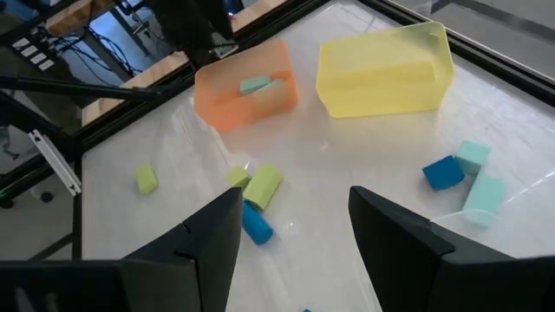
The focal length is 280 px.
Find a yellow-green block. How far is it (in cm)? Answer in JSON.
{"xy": [266, 178], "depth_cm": 41.7}
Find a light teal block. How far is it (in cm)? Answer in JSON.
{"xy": [473, 152], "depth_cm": 33.8}
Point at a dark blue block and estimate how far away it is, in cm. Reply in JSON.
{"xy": [444, 173], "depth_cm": 34.5}
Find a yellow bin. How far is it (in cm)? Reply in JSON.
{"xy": [386, 69], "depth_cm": 48.1}
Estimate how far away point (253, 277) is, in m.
0.375
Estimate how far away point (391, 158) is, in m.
0.402
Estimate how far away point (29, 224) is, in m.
1.835
